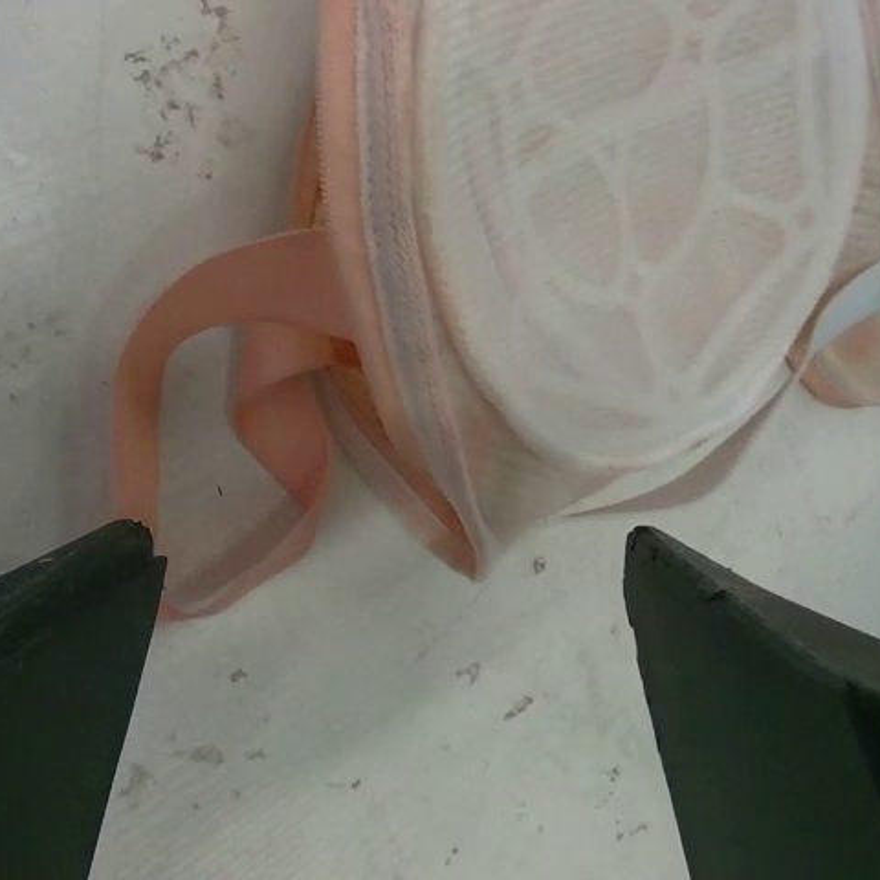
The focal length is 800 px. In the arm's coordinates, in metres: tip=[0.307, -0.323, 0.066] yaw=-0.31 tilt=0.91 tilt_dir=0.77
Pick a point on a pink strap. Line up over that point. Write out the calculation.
Pink strap: pixel (264, 288)
Going straight down, the gripper lands at: (283, 497)
Gap right in the picture ≈ -0.015 m
Gap up in the picture ≈ 0.048 m
Picture right, in the arm's axes = (cos(yaw), sin(yaw)) = (cos(-0.31), sin(-0.31)) = (0.952, -0.305)
Picture up, in the arm's axes = (-sin(yaw), cos(yaw)) = (0.305, 0.952)
Move = gap right · picture right + gap up · picture up = -0.015 · (0.952, -0.305) + 0.048 · (0.305, 0.952) = (0.000, 0.050) m
Target = tip + move = (0.307, -0.323) + (0.000, 0.050) = (0.307, -0.273) m
Distance to move = √(0.000² + 0.050²) = 0.050 m
Lined up already (within 0.02 m)? 0.050 ≥ 0.02, so no
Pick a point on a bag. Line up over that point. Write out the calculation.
Bag: pixel (631, 211)
Going straight down, the gripper lands at: (283, 497)
Gap right in the picture ≈ 0.075 m
Gap up in the picture ≈ 0.069 m
Picture right, in the arm's axes = (cos(yaw), sin(yaw)) = (cos(-0.31), sin(-0.31)) = (0.952, -0.305)
Picture up, in the arm's axes = (-sin(yaw), cos(yaw)) = (0.305, 0.952)
Move = gap right · picture right + gap up · picture up = 0.075 · (0.952, -0.305) + 0.069 · (0.305, 0.952) = (0.092, 0.043) m
Target = tip + move = (0.307, -0.323) + (0.092, 0.043) = (0.399, -0.280) m
Distance to move = √(0.092² + 0.043²) = 0.102 m
Lined up already (within 0.02 m)? 0.102 ≥ 0.02, so no
